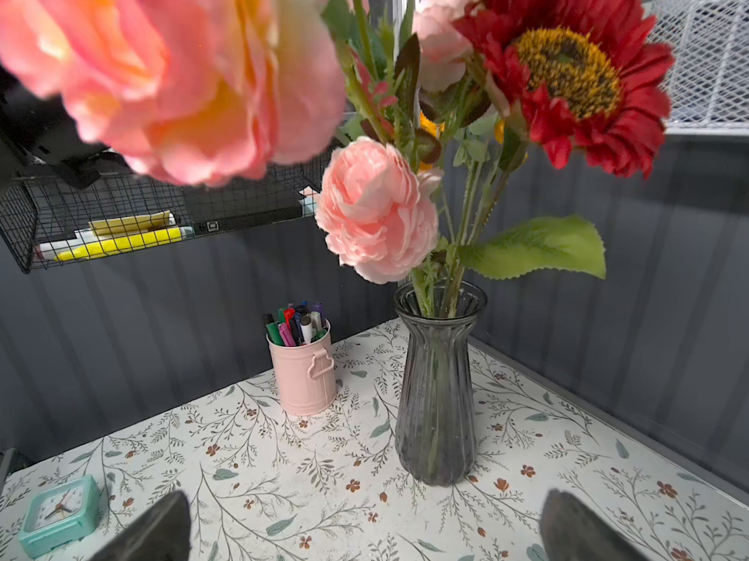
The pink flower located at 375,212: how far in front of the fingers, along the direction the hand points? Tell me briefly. 132 millimeters or so.
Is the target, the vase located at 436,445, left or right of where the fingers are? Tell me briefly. Right, judging by the image.
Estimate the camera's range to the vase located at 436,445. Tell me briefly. About 409 millimeters from the camera.
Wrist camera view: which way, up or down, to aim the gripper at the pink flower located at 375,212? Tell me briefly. Direction: up.
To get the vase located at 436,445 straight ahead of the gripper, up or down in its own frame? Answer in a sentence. Move the gripper down.
